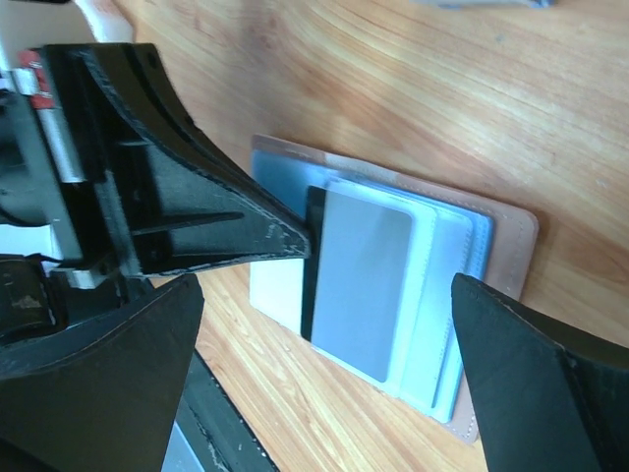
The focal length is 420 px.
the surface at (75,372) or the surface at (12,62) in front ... the surface at (75,372)
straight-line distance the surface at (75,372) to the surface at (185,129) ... 5.5 in
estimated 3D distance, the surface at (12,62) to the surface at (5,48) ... 0.2 in
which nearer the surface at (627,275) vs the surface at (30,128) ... the surface at (627,275)
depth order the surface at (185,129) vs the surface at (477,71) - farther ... the surface at (185,129)
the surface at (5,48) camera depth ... 5.9 in
